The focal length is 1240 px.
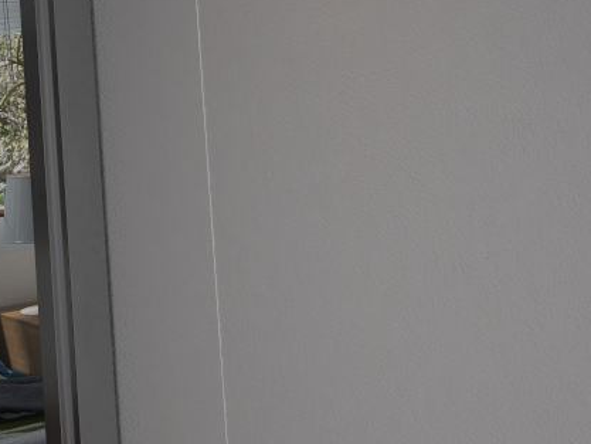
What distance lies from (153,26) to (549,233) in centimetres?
56

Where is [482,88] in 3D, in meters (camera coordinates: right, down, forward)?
(0.14, -0.10, 0.90)

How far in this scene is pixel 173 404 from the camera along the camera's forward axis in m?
1.33

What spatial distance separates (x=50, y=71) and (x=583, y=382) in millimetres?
752

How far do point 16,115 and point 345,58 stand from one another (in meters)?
4.91

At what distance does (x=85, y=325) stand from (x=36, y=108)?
9.9 inches

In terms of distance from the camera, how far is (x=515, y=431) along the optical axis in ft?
3.03

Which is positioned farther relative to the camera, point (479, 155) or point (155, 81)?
point (155, 81)

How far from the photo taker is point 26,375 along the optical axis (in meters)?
5.19

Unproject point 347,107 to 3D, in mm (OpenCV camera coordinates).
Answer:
(44, -96, 1033)

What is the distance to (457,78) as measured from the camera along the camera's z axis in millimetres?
922

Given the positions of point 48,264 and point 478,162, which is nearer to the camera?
point 478,162

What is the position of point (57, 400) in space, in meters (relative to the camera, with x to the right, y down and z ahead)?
(-0.27, 0.20, 1.44)

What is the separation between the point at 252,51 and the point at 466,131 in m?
0.29

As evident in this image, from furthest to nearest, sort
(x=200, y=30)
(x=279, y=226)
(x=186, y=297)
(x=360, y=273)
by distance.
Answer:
1. (x=186, y=297)
2. (x=200, y=30)
3. (x=279, y=226)
4. (x=360, y=273)

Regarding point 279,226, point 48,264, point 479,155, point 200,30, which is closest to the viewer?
point 479,155

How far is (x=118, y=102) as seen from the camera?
4.48 ft

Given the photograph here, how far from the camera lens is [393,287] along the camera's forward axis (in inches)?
40.0

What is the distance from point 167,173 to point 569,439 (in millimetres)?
551

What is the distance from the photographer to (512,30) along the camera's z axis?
2.86ft

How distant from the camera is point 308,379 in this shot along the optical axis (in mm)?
1128

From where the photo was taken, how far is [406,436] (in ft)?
3.37

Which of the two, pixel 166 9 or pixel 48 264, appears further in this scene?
pixel 48 264
